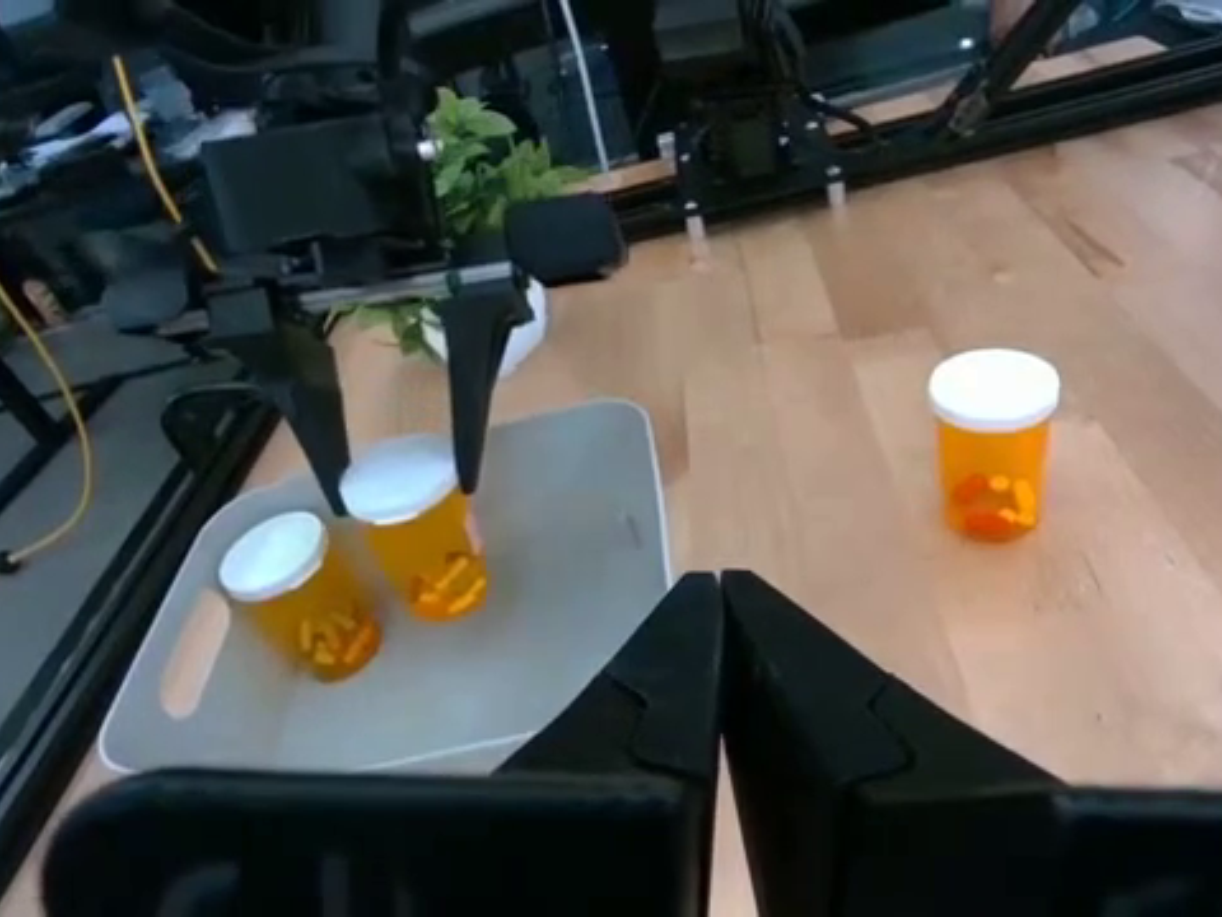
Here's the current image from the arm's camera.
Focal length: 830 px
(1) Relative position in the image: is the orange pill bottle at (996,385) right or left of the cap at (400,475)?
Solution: right
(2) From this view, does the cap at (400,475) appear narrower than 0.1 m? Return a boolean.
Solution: true
